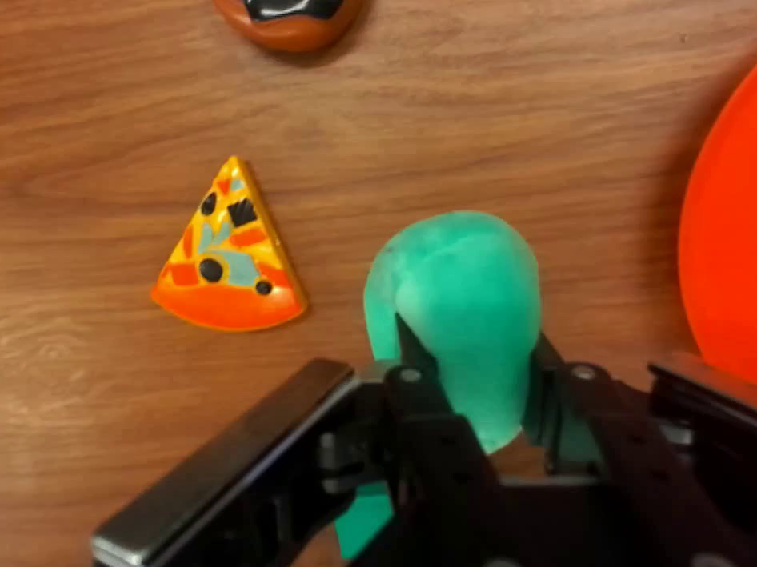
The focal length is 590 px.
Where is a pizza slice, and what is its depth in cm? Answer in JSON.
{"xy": [227, 286], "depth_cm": 23.5}
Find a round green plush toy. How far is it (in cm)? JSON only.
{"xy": [455, 274], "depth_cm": 15.2}
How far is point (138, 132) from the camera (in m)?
0.24
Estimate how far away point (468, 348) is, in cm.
14.7
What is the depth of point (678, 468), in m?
0.09
